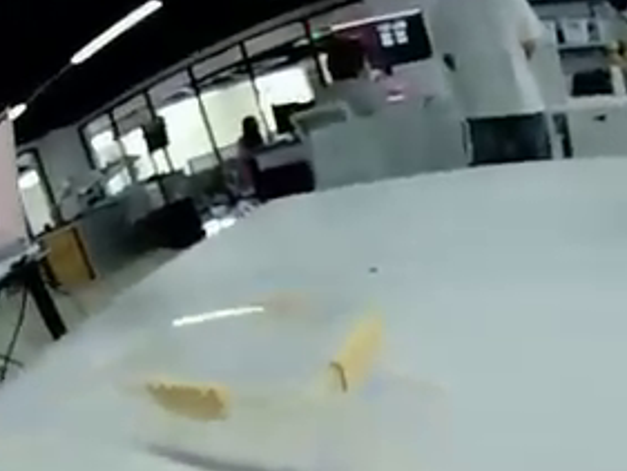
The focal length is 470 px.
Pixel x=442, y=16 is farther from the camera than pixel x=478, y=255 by 194 cm.
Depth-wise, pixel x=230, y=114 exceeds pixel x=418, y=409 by 525 cm.
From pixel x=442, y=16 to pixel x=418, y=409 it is 267 cm.
